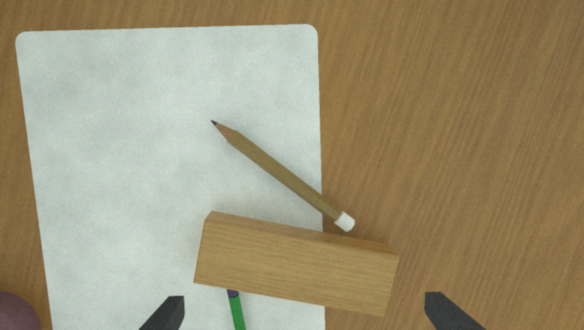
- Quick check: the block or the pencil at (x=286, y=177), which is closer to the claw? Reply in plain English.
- The nearer one: the block.
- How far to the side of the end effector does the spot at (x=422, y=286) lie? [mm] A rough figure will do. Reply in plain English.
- I'd say 97 mm right.
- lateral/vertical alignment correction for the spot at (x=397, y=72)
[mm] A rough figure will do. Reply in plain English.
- The offset is 71 mm right and 111 mm up.
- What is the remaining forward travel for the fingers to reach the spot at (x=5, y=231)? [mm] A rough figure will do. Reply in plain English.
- 104 mm forward.
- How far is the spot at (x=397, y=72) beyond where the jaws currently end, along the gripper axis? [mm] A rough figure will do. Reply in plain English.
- 108 mm more.
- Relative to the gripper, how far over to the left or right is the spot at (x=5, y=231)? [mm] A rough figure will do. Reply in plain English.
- It comes to 208 mm left.
